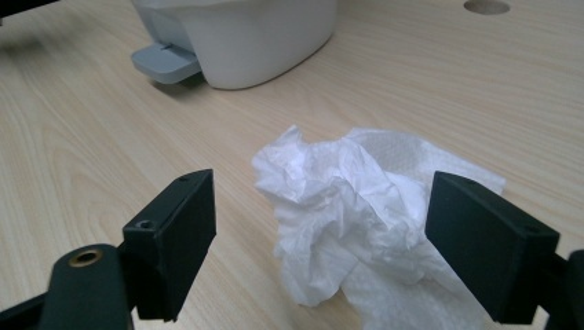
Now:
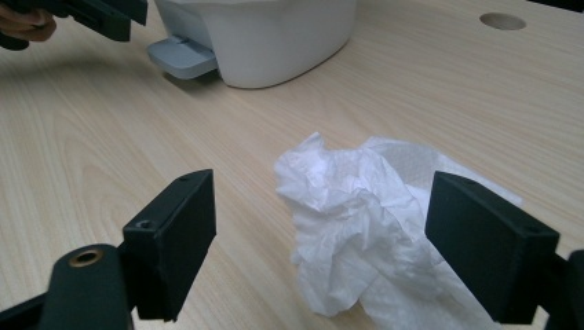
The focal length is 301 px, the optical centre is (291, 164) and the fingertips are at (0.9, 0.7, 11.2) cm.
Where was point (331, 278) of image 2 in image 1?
[310, 268]
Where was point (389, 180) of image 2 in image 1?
[367, 169]
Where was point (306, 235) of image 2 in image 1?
[287, 228]
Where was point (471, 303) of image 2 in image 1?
[454, 285]
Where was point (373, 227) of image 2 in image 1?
[347, 214]
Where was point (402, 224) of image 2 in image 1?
[378, 210]
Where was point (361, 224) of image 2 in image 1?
[336, 212]
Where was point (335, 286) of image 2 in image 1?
[315, 276]
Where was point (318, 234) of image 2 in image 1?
[299, 226]
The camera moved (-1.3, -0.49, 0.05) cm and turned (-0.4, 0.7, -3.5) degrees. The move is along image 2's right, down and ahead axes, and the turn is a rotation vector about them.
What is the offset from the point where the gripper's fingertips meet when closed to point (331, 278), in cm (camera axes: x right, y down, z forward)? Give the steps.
Same point in image 1: (310, 268)
Lens distortion: small
Without the rotation = (310, 268) rotated by (0.4, -0.7, 3.5) degrees = (300, 266)
Shift in x = 300 - 331 = -31 px
Pixels from centre = 300 - 291 = 9 px
Depth = (focal length * move right - pixels from centre * move ahead) / shift = (301 * (-1.3) - 9 * 0.05) / (-31) = (-391.3 - 0.45) / (-31) = -391.75 / (-31) = 12.6 cm
Right of the camera = (x - centre x) * depth / focal length = (331 - 291) * 12.6 / 301 = 1.7 cm
Down from the camera = (y - centre y) * depth / focal length = (278 - 164) * 12.6 / 301 = 4.8 cm
Offset = (right, down, depth) - fingertips = (1.7, 4.8, 12.6) - (0.9, 0.7, 11.2) = (0.8, 4.1, 1.4) cm
Would the fingertips close on that exact spot? no
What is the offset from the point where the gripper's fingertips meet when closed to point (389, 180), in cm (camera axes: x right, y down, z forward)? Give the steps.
Same point in image 1: (367, 169)
Lens distortion: small
Without the rotation = (367, 169) rotated by (0.4, -0.7, 3.5) degrees = (363, 171)
Shift in x = 363 - 389 = -26 px
Pixels from centre = 363 - 291 = 72 px
Depth = (focal length * move right - pixels from centre * move ahead) / shift = (301 * (-1.3) - 72 * 0.05) / (-26) = (-391.3 - 3.6) / (-26) = -394.9 / (-26) = 15.2 cm
Right of the camera = (x - centre x) * depth / focal length = (389 - 291) * 15.2 / 301 = 4.9 cm
Down from the camera = (y - centre y) * depth / focal length = (180 - 164) * 15.2 / 301 = 0.8 cm
Offset = (right, down, depth) - fingertips = (4.9, 0.8, 15.2) - (0.9, 0.7, 11.2) = (4.0, 0.1, 4.0) cm
Would the fingertips close on that exact spot? no
